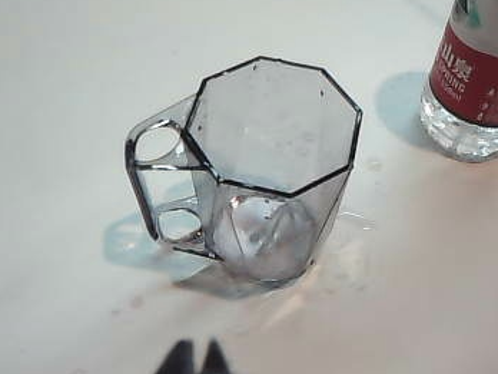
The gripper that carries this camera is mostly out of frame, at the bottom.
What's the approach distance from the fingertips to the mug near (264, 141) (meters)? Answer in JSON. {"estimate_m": 0.233}
